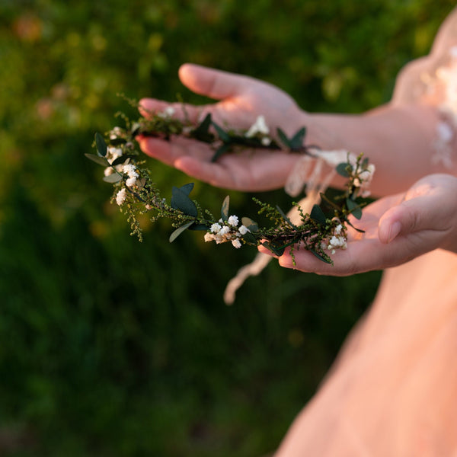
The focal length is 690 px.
distance from camera to the green leaf @ x=183, y=202 (mm)? 505 mm.
Looking at this photo, is the floral hair wreath or pixel x=451, y=297 farther from where the picture was taken? Pixel x=451, y=297.
Camera-to-pixel x=439, y=116 range (mm)? 716 mm.
Guess how far pixel x=429, y=103 is from the lens. In mm, please. 735 mm.
What is the depth value of pixel x=346, y=388 (mm)? 727 mm.
